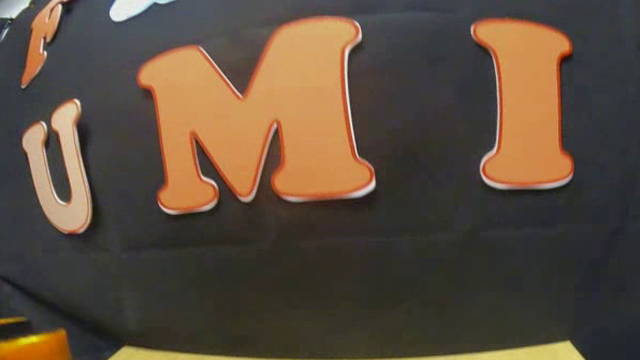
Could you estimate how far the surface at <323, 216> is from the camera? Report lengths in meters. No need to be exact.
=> Approx. 0.51 m
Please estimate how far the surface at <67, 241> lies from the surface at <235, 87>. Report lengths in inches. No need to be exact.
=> Approx. 21 in
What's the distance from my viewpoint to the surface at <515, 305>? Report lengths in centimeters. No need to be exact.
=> Approx. 49 cm
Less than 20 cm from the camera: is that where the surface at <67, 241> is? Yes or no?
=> No
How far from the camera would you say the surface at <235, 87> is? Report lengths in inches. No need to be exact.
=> Approx. 19 in
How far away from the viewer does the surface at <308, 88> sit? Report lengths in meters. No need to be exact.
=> Approx. 0.48 m
